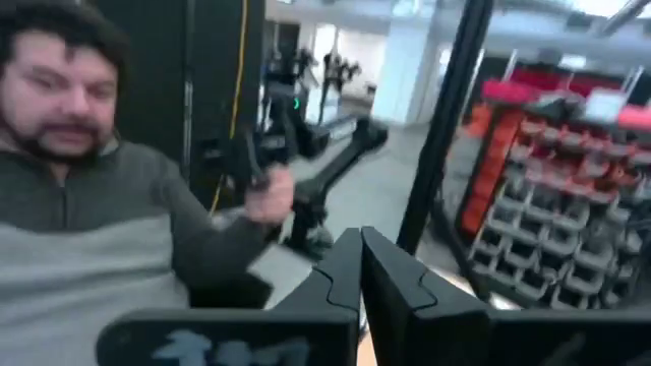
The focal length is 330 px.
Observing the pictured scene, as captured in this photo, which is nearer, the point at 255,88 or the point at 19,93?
the point at 19,93

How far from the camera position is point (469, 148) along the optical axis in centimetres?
238.7

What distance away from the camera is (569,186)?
5.826 feet

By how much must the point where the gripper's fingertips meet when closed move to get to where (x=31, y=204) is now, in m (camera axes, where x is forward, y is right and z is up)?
(0.325, -0.404, -0.008)

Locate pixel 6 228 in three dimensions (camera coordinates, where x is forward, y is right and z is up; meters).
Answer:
(0.415, -0.407, -0.055)

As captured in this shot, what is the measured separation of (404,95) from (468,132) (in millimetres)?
2409

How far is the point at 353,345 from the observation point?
37mm

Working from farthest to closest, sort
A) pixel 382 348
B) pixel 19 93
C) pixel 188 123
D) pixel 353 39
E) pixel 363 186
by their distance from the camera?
pixel 353 39
pixel 363 186
pixel 188 123
pixel 19 93
pixel 382 348

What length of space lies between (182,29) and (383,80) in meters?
3.405

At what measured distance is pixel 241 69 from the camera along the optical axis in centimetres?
206.4

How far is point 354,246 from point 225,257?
542 millimetres

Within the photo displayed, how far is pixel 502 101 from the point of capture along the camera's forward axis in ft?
6.887

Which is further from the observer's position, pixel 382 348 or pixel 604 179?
pixel 604 179

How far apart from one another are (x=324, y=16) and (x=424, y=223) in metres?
4.829

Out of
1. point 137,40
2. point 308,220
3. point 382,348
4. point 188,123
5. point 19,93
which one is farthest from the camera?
point 188,123

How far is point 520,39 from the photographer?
12.709 ft

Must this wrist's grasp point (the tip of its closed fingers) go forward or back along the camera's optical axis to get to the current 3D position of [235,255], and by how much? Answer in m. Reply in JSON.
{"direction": "forward", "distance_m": 0.472}

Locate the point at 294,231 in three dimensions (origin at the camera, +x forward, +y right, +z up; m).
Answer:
(0.758, -0.074, -0.107)

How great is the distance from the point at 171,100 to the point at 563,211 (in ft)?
7.463

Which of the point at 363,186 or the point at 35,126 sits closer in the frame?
the point at 35,126

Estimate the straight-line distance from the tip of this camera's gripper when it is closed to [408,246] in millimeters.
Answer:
536

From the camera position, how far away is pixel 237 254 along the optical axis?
580mm

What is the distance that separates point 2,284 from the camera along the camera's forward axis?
0.414m

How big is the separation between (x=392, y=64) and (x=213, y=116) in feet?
10.843

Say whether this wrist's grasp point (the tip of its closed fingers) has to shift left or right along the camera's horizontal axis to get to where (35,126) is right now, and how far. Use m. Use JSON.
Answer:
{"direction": "left", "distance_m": 0.389}

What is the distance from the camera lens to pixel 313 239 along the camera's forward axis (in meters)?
0.758

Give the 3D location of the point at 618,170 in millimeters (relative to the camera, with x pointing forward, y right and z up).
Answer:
(1644, 1472, 72)
